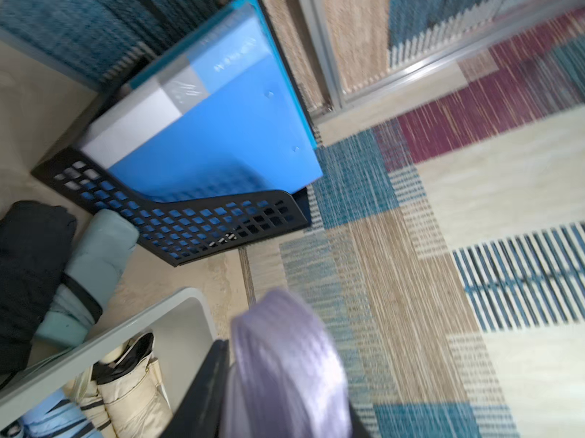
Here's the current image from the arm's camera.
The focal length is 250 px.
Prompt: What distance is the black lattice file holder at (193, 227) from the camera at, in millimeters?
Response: about 365 millimeters

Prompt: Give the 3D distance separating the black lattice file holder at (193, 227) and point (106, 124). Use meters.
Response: about 0.167 meters

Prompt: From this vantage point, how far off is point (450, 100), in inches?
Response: about 24.1 inches

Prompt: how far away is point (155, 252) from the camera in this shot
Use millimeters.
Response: about 402 millimeters

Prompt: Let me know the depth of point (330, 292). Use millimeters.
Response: about 657 millimeters

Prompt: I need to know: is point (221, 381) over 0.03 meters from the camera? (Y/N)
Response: Y

